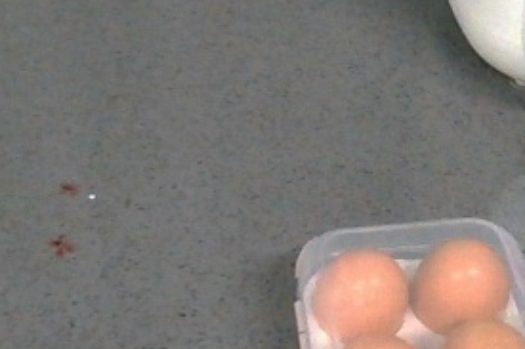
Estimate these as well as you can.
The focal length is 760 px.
Query: Teleop here, how wide is the egg near (462, 281) so I can set the jaws?
Result: 1.7 inches.
